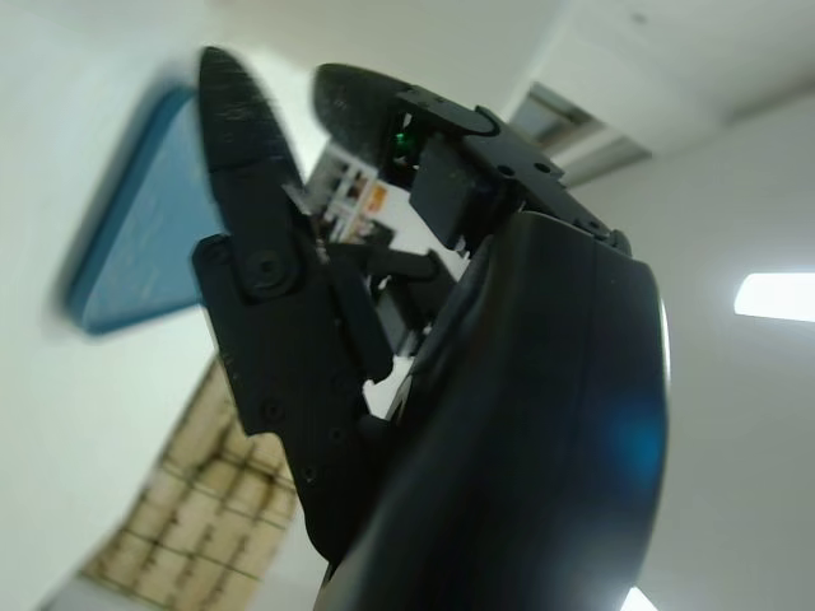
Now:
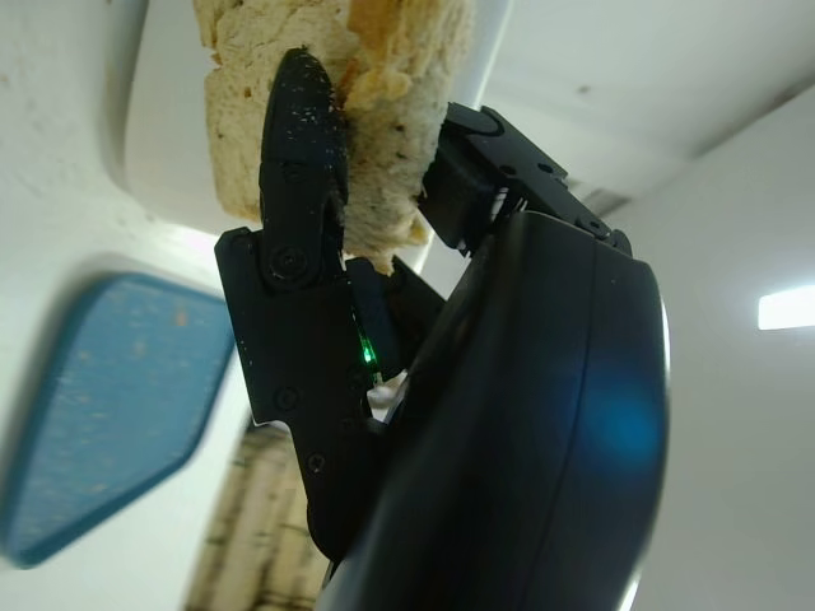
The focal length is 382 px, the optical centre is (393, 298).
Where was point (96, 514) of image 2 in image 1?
[141, 317]
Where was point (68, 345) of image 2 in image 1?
[151, 139]
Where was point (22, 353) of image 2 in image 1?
[113, 133]
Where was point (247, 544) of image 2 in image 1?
[217, 406]
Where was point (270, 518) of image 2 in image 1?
hidden
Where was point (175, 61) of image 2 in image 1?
out of view
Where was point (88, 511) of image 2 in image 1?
[135, 311]
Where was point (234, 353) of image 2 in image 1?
hidden
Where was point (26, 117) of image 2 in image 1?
out of view
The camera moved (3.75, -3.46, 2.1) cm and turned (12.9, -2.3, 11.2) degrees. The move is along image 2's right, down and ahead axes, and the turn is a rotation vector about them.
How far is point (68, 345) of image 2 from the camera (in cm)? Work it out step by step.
Same point in image 1: (151, 139)
Lens distortion: small
Without the rotation = (151, 139) rotated by (-12.9, 2.3, -11.2) degrees = (167, 278)
Shift in x = 167 − 68 = 99 px
Pixels from centre = 167 − 393 = -226 px
Depth = (focal length × move right − pixels from centre × move ahead) / shift = (382 × 3.75 − (-226) × 2.1) / 99 = (1432.5 − (-474.6)) / 99 = 1907.1 / 99 = 19.3 cm
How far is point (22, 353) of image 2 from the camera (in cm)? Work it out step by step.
Same point in image 1: (113, 133)
Lens distortion: small
Without the rotation = (113, 133) rotated by (-12.9, 2.3, -11.2) degrees = (133, 280)
Shift in x = 133 − 22 = 111 px
Pixels from centre = 133 − 393 = -260 px
Depth = (focal length × move right − pixels from centre × move ahead) / shift = (382 × 3.75 − (-260) × 2.1) / 111 = (1432.5 − (-546)) / 111 = 1978.5 / 111 = 17.8 cm
